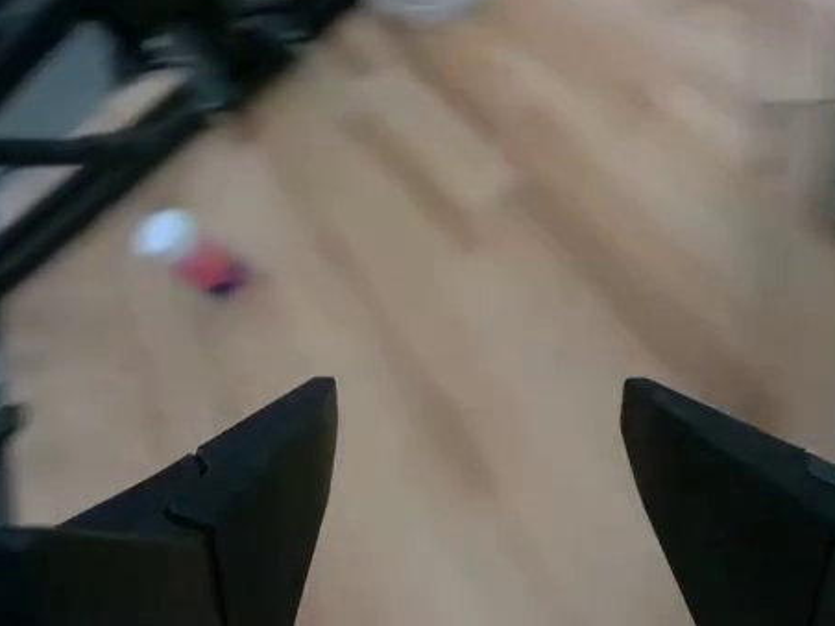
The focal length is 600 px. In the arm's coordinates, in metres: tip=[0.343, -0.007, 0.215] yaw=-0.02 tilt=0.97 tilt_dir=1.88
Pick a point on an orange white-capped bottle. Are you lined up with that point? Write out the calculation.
Orange white-capped bottle: at (169, 239)
Where the gripper would land if it went straight down: (646, 556)
Gap right in the image ≈ -0.276 m
Gap up in the image ≈ 0.213 m
Image right, in the arm's axes = (cos(yaw), sin(yaw)) = (cos(-0.02), sin(-0.02)) = (1.000, -0.020)
Image up, in the arm's axes = (-sin(yaw), cos(yaw)) = (0.020, 1.000)
Move = gap right * image right + gap up * image up = -0.276 * (1.000, -0.020) + 0.213 * (0.020, 1.000) = (-0.272, 0.219) m
Goal = tip + move = (0.343, -0.007) + (-0.272, 0.219) = (0.071, 0.212) m
Distance to move = sqrt((-0.272)^2 + 0.219^2) = 0.349 m
Lined up (within 0.02 m)? 0.349 >= 0.02, so no
